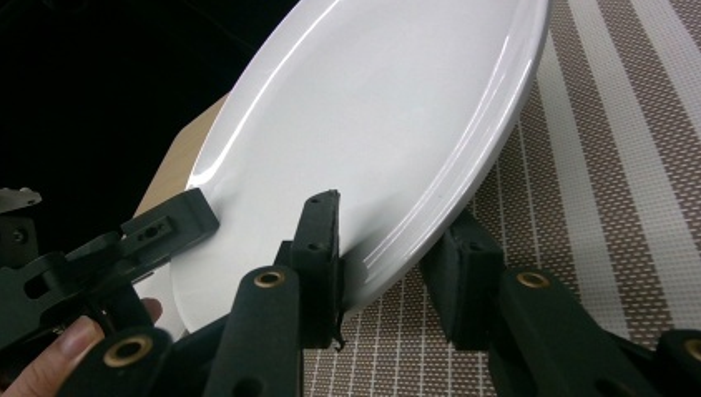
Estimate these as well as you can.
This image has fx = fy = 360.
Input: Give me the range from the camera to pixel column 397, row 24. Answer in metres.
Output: Around 0.169 metres.
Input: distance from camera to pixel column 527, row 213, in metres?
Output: Around 0.156 metres.
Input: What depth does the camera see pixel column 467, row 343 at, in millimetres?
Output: Around 75 millimetres.
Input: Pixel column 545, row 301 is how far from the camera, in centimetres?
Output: Around 6.2 centimetres.
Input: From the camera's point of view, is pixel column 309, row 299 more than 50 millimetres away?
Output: Yes.
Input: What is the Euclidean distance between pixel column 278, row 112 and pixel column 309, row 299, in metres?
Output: Around 0.167 metres.
